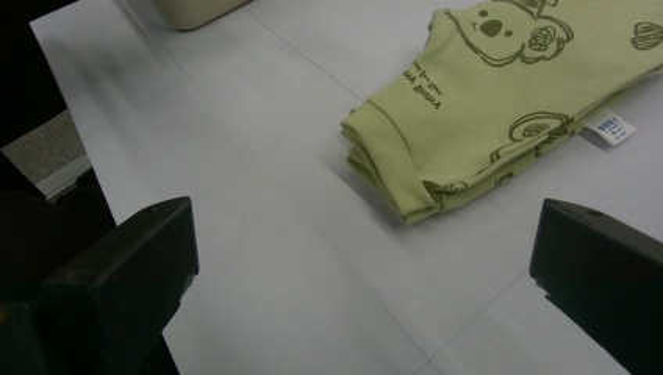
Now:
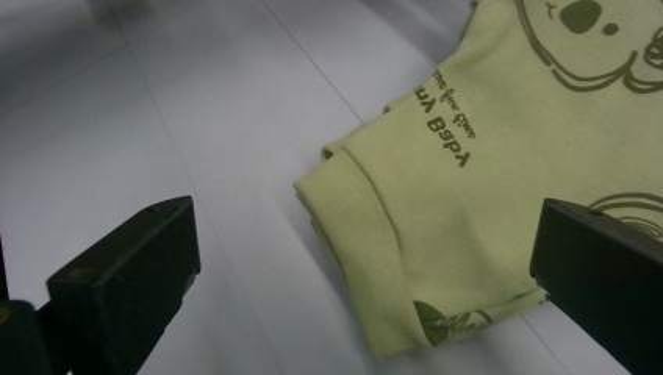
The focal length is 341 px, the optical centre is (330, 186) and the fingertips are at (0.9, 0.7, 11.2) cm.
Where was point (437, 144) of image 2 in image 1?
[420, 98]
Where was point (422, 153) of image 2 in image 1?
[413, 103]
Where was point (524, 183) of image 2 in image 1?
[474, 116]
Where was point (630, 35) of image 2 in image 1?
[520, 35]
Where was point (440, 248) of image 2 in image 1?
[431, 152]
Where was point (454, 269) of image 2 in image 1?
[441, 163]
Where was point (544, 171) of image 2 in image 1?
[485, 108]
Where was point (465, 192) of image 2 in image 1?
[441, 122]
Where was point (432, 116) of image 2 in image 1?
[415, 85]
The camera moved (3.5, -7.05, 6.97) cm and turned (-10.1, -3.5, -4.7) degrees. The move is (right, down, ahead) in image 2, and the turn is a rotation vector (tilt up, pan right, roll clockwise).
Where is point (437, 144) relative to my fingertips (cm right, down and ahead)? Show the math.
In image 1: (420, 98)
Lens distortion: small
With the camera's turn undone = (420, 98) rotated by (10.1, 3.5, 4.7) degrees = (459, 37)
Disparity in y = 37 − 144 = -107 px
Pixels from centre = 37 − 186 = -149 px
Depth = (focal length × move down − pixels from centre × move ahead) / disparity = (341 × (-7.05) − (-149) × 6.97) / (-107) = (-2404.05 − (-1038.53)) / (-107) = -1365.52 / (-107) = 12.8 cm
Right of the camera = (x − centre x) × depth / focal length = (437 − 330) × 12.8 / 341 = 4.0 cm
Down from the camera = (y − centre y) × depth / focal length = (144 − 186) × 12.8 / 341 = -1.6 cm
From the fingertips = (right, down, depth) − fingertips = (4.0, -1.6, 12.8) − (0.9, 0.7, 11.2) = (3.1, -2.3, 1.6) cm
If I closed now, would that point be between the fingertips? no
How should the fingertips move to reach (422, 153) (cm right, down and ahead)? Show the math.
In image 1: (413, 103)
Lens distortion: small
With the camera's turn undone = (413, 103) rotated by (10.1, 3.5, 4.7) degrees = (451, 42)
Disparity in y = 42 − 153 = -111 px
Pixels from centre = 42 − 186 = -144 px
Depth = (focal length × move down − pixels from centre × move ahead) / disparity = (341 × (-7.05) − (-144) × 6.97) / (-111) = (-2404.05 − (-1003.68)) / (-111) = -1400.37 / (-111) = 12.6 cm
Right of the camera = (x − centre x) × depth / focal length = (422 − 330) × 12.6 / 341 = 3.4 cm
Down from the camera = (y − centre y) × depth / focal length = (153 − 186) × 12.6 / 341 = -1.2 cm
From the fingertips = (right, down, depth) − fingertips = (3.4, -1.2, 12.6) − (0.9, 0.7, 11.2) = (2.5, -1.9, 1.4) cm
If I closed now, would that point be between the fingertips? no
